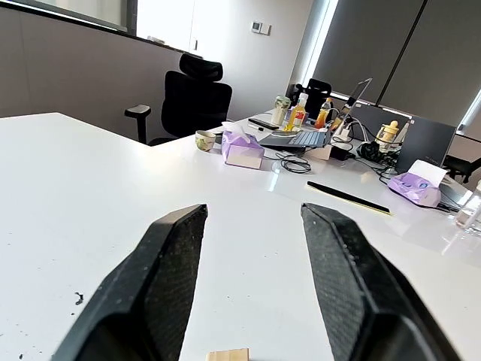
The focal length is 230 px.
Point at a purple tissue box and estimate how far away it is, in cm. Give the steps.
Position in the image: (239, 153)
Edges: (221, 146), (263, 153)
Apparent size = √((263 − 221)² + (153 − 146)²) = 43 px
True size ≈ 10.8 cm
Distance from the camera = focal length × true size / apparent size = 230 × 10.8 / 43 = 57.8 cm
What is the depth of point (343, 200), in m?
0.570
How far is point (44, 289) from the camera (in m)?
0.201
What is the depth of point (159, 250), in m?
0.063
